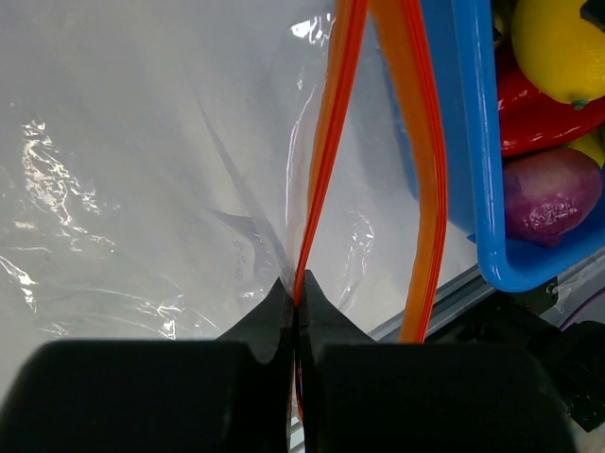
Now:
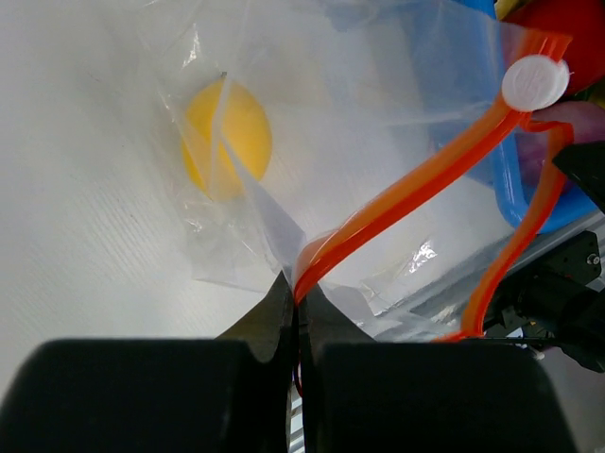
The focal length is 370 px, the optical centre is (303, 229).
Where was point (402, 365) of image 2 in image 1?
on the gripper
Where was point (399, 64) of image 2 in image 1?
[373, 86]
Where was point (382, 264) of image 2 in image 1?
[346, 301]
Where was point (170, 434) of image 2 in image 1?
on the gripper
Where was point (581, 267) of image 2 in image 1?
[541, 296]
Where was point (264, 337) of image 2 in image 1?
on the gripper
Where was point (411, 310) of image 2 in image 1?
hidden
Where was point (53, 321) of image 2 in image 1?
out of view
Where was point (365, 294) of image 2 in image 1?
hidden
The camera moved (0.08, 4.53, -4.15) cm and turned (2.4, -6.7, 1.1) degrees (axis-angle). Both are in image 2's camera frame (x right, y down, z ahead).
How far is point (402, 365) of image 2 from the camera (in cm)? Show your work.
Match in image 1: it moves with the camera, so can't triangulate
Estimated depth ~ 3.2 cm
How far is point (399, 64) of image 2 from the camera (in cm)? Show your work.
Match in image 1: (373, 86)
Lens distortion: small
With the camera's turn undone = (373, 86) rotated by (-2.4, 6.7, -1.1) degrees = (415, 98)
Parallax in y = 98 - 64 = 34 px
Pixels from centre = 98 - 229 = -131 px
Depth = (focal length * move down - pixels from centre * move ahead) / parallax = (370 * 4.53 - (-131) * (-4.15)) / 34 = (1676.1 - 543.65) / 34 = 1132.45 / 34 = 33.3 cm
